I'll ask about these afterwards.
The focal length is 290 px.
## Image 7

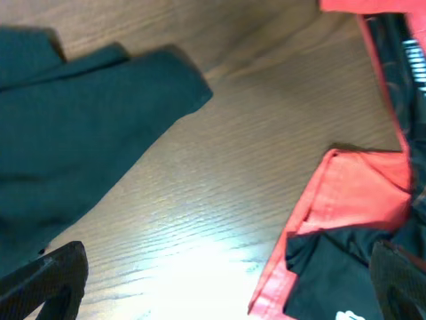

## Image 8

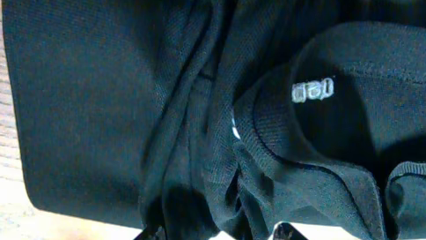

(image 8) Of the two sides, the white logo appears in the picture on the right.
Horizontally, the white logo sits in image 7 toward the right.
